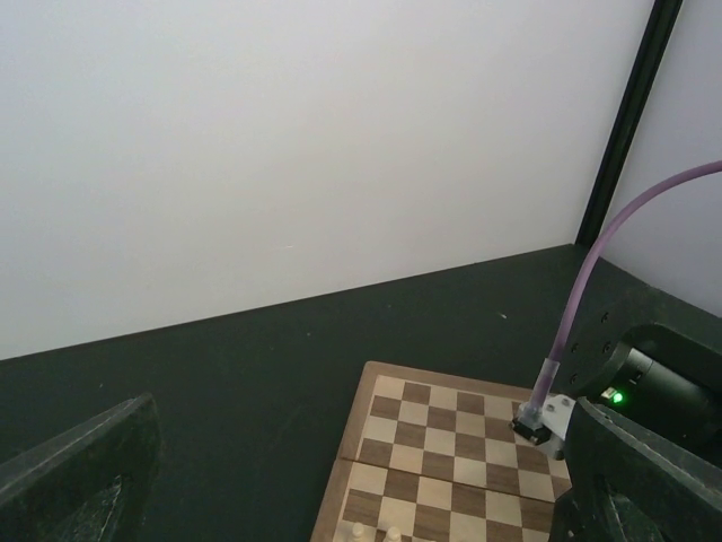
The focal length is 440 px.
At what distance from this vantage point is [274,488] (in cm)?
42.1

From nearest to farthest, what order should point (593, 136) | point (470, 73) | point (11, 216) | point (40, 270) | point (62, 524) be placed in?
point (62, 524) < point (11, 216) < point (40, 270) < point (470, 73) < point (593, 136)

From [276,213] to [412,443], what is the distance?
36.7 centimetres

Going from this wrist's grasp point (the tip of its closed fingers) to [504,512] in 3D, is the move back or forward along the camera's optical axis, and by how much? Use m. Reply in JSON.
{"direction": "forward", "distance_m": 0.288}

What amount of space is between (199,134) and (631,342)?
514 millimetres

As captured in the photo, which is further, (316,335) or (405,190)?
(405,190)

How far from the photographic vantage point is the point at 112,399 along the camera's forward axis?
50.9 centimetres

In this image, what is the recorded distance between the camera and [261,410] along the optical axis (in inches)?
19.74

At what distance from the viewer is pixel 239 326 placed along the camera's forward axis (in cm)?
63.1

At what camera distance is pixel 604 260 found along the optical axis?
0.852 m

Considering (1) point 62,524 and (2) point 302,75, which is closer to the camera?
(1) point 62,524

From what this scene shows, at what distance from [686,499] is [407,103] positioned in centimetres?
63.7

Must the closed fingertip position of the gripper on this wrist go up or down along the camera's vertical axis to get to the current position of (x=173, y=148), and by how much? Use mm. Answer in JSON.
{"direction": "up", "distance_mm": 187}

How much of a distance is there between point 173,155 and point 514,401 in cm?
50.0

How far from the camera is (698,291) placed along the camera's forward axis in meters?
0.747

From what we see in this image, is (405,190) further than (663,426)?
Yes

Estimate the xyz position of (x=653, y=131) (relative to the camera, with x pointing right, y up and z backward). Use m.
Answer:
(0.516, 0.253, -0.777)

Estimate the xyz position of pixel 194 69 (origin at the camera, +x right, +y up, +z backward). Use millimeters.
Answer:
(-195, 236, -506)

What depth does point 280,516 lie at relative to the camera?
397 mm

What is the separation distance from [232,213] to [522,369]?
0.442 metres

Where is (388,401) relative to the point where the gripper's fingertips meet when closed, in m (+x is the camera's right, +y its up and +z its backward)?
(0.027, -0.107, -0.391)

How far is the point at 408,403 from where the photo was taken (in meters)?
0.485

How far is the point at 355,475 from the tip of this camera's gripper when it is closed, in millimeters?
348

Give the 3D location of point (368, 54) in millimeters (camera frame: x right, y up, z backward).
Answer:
(7, 288, -578)

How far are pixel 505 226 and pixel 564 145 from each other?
0.580 ft

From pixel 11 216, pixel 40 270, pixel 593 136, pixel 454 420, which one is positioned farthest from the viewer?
pixel 593 136

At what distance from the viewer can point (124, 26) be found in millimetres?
461
